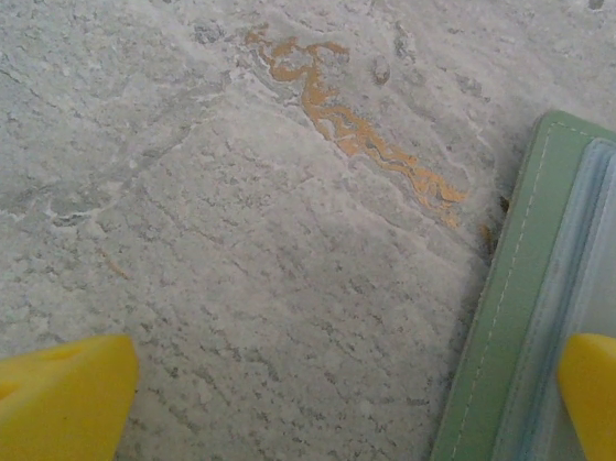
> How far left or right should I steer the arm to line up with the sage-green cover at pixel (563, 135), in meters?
0.052 meters right
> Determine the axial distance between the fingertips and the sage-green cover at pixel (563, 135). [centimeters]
3.3 centimeters
